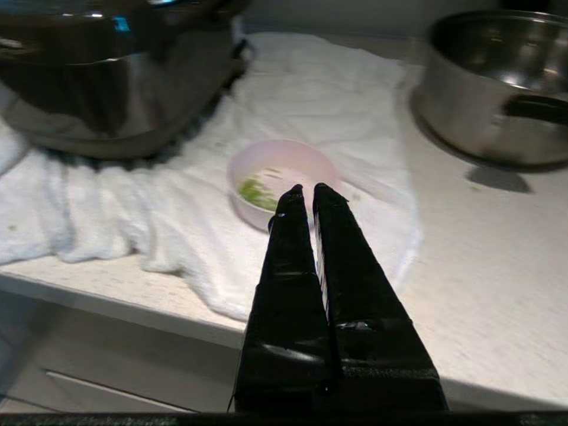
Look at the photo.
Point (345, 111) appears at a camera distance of 54 centimeters.
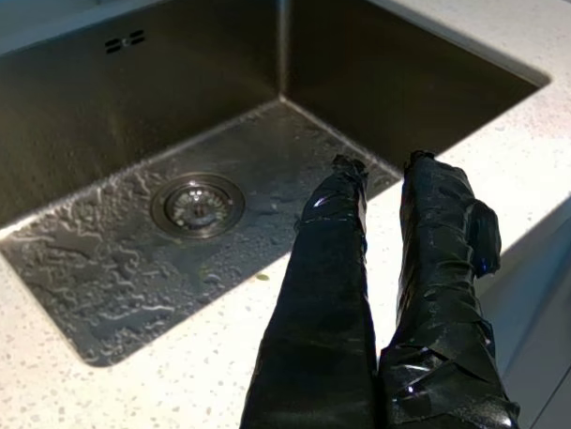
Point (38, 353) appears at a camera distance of 35 centimeters.
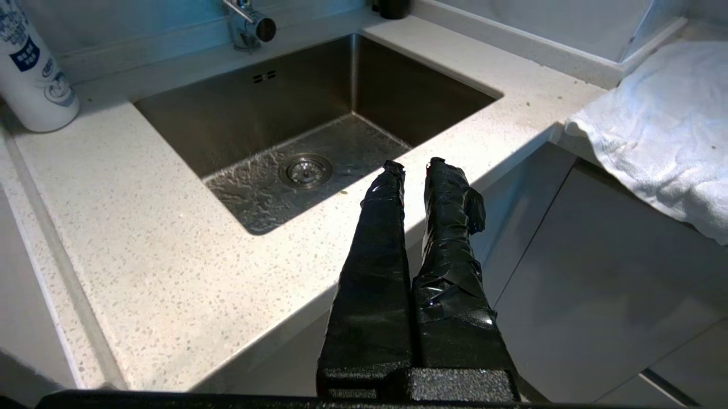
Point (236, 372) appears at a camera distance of 32 centimeters.
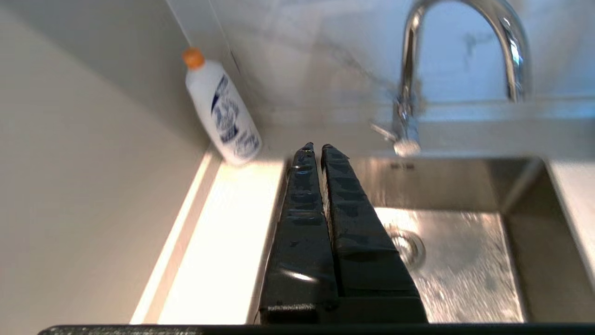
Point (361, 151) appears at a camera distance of 64 centimeters.
